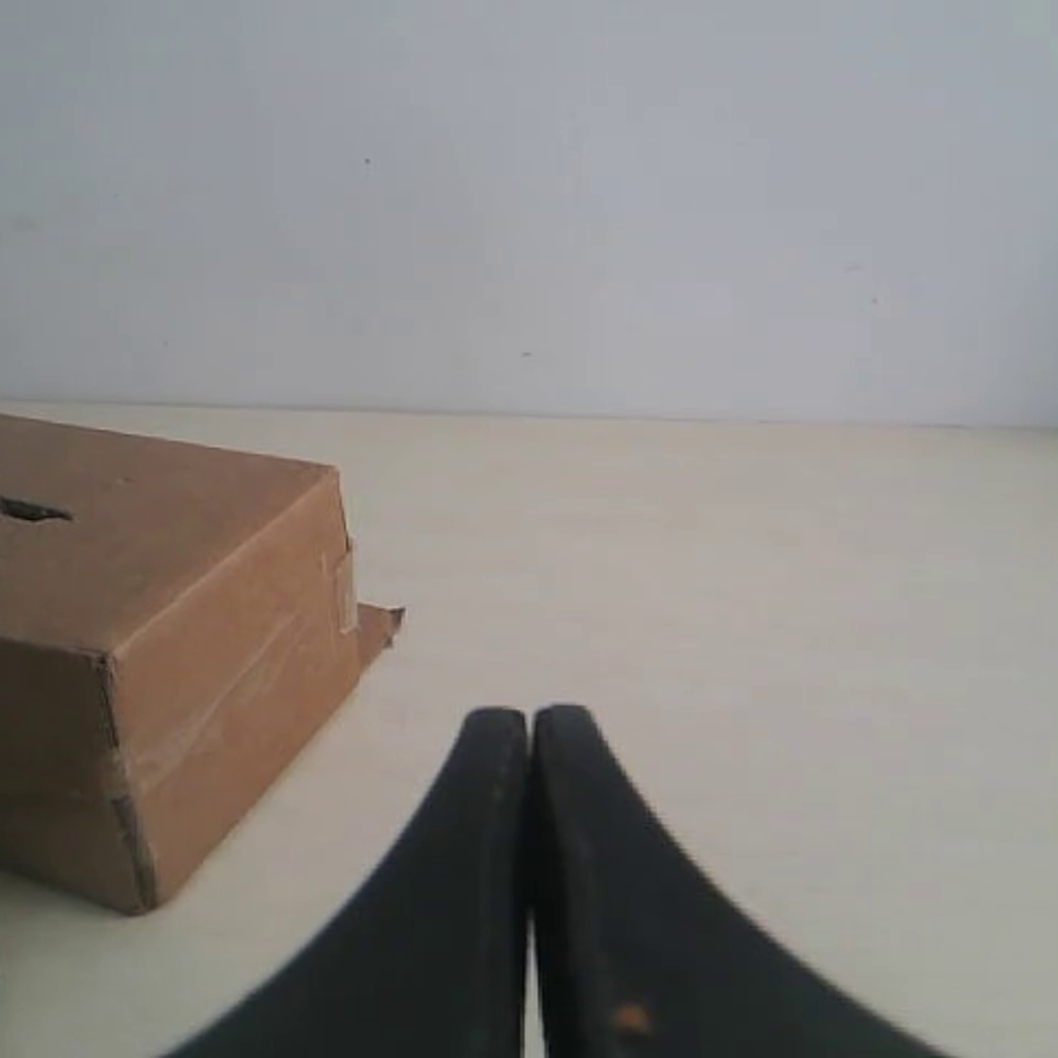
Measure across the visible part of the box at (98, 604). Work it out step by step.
True size ≈ 16.8 cm
Opposite edges: (55, 885), (125, 434)
Size in pixels = √((125 - 55)² + (885 - 434)²) = 456 px
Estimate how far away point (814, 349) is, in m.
0.65
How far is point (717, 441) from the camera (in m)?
0.65
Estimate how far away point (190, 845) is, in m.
0.36
